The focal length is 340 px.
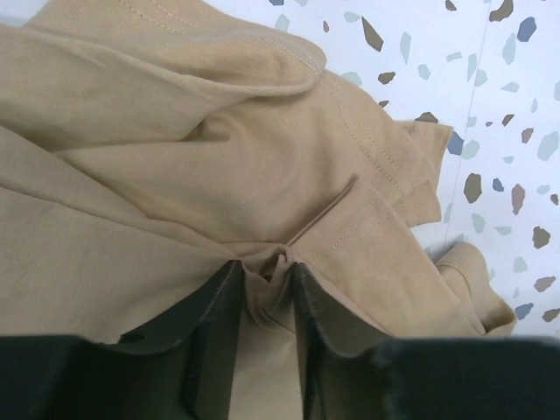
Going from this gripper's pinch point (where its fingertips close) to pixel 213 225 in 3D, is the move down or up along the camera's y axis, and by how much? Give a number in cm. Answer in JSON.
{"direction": "up", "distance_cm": 1.9}

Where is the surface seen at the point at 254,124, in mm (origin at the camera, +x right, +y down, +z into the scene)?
(-13, -36, 141)

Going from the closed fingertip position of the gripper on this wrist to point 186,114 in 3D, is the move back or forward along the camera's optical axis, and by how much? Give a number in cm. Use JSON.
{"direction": "back", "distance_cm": 1.9}

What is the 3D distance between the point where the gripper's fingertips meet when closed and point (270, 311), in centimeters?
1.8

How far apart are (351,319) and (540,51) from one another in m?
0.227

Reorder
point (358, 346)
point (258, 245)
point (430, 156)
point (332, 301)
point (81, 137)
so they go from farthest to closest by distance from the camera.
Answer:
point (430, 156), point (258, 245), point (81, 137), point (332, 301), point (358, 346)

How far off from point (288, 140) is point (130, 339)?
0.102 m

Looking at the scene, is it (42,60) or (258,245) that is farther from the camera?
(258,245)

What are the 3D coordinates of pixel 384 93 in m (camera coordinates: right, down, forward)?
(0.053, -0.065, 0.183)

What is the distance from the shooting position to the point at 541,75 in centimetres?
21.3

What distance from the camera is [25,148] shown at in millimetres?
114

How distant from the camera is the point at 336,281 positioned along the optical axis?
163mm

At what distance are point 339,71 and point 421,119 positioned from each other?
57 millimetres

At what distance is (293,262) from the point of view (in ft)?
0.494

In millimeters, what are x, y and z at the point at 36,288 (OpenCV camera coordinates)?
(-87, 26, 117)

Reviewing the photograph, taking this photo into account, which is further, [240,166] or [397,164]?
[397,164]

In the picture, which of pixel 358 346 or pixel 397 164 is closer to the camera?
pixel 358 346

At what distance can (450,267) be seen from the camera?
198mm

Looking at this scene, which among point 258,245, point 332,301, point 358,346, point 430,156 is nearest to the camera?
point 358,346

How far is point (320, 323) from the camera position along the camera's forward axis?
0.082 m

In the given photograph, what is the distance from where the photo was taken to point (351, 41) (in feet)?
0.566

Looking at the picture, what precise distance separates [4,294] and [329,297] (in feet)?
0.358

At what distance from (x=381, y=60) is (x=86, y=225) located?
16.0cm

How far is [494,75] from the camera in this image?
203 mm

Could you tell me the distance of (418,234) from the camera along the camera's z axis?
0.209 m

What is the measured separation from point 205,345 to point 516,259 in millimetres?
244

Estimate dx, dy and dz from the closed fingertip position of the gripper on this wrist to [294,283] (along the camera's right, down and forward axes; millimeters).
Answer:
(12, 2, -19)
